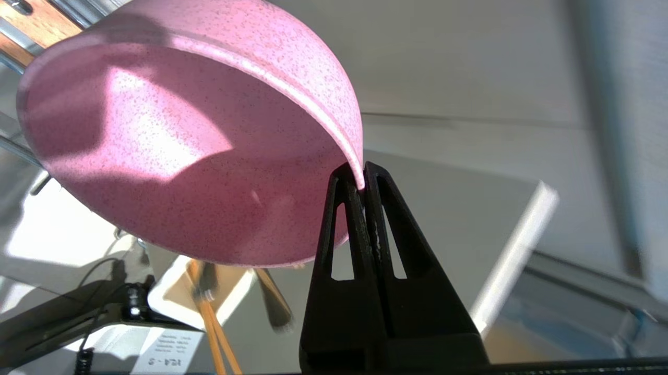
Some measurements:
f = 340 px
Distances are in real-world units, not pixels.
Between pixel (141,196) and pixel (76,177), the distance is 0.027 meters.
Pixel (114,137) and pixel (500,264) are 0.277 meters apart.
Depth-wise, of pixel (76,177) and pixel (141,196), the nearer is pixel (76,177).
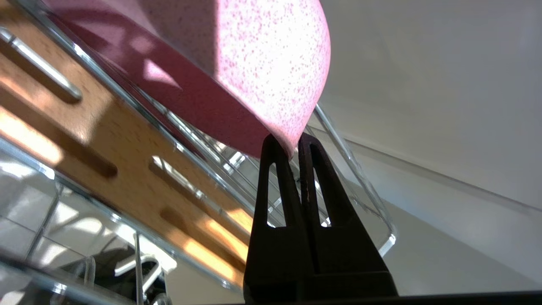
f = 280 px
Between pixel (83,63) and pixel (167,198), the distance is 0.074 meters.
Pixel (23,84) and pixel (402,274) are 0.332 meters apart.
Depth-wise, of pixel (167,198) and pixel (402,274), the nearer is pixel (167,198).
